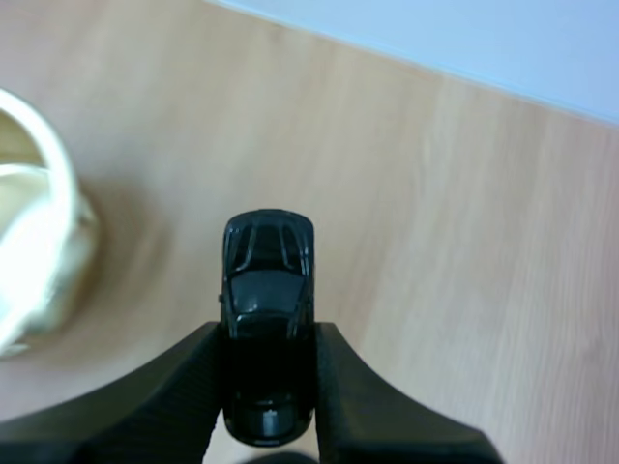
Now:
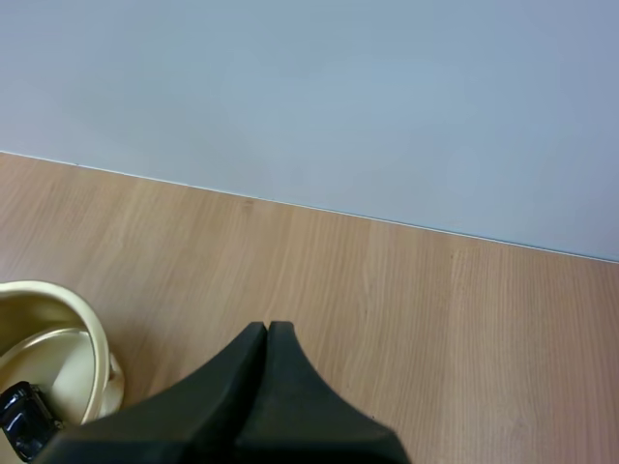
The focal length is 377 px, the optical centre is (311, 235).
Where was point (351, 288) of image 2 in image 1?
[407, 157]
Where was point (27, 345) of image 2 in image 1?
out of view
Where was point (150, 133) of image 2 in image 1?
out of view
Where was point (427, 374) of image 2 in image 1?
[492, 275]
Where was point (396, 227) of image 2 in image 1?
[474, 87]
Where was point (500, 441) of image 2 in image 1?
[570, 362]
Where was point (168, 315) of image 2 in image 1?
[163, 162]
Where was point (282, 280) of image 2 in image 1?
[317, 136]
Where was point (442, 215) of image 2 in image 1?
[548, 72]
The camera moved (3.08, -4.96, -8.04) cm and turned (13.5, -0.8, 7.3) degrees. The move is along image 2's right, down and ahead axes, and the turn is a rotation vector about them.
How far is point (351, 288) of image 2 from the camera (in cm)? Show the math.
In image 1: (407, 157)
Lens distortion: small
Corrected for the turn = (407, 157) rotated by (-13.5, 0.8, -7.3) degrees = (405, 235)
Shift in x = 405 - 351 = 54 px
Pixels from centre = 405 - 311 = 94 px
Depth = (focal length · move right - pixels from centre · move ahead) / shift = (377 · 3.08 - 94 · (-8.04)) / 54 = (1161.16 - (-755.76)) / 54 = 1916.92 / 54 = 35.5 cm
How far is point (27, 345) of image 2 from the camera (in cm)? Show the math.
In image 1: out of view, so can't triangulate
Depth by eye ≈ 32.3 cm
